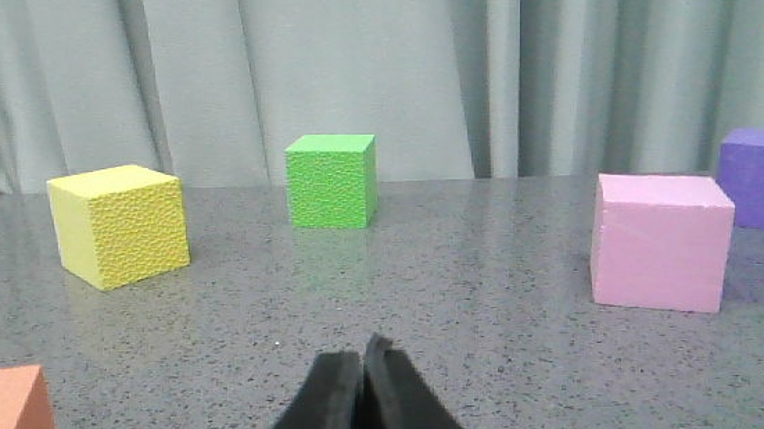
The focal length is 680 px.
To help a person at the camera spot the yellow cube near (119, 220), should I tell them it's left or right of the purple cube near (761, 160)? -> left
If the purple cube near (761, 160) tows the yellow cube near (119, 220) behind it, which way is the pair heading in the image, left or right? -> right
